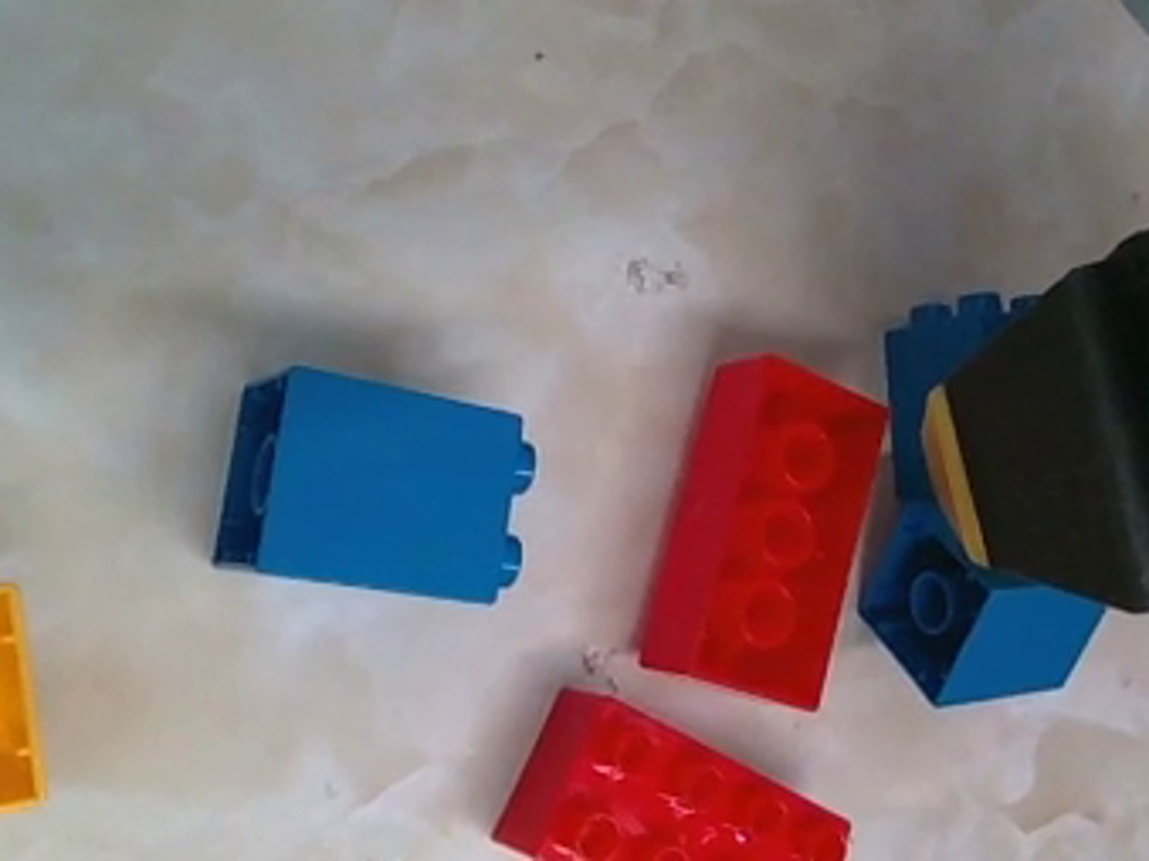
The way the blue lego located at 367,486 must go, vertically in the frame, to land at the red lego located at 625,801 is down.
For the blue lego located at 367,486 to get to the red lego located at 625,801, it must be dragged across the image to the right.
